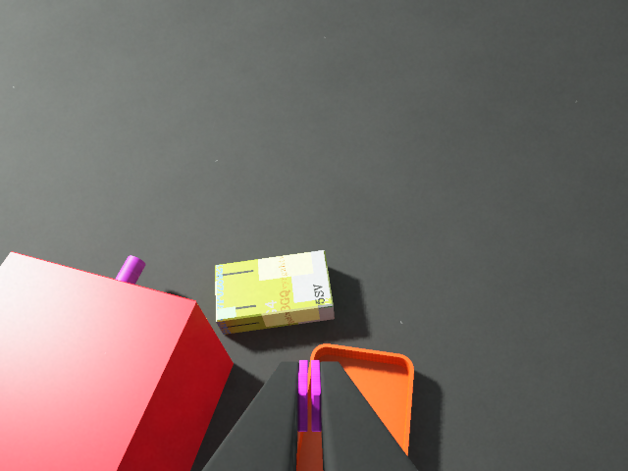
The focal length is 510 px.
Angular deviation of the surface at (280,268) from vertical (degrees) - 90 deg
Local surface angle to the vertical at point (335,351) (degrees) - 5 deg
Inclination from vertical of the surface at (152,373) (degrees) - 90 deg
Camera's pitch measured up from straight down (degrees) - 33 deg
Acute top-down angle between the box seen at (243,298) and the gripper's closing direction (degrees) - 6 deg
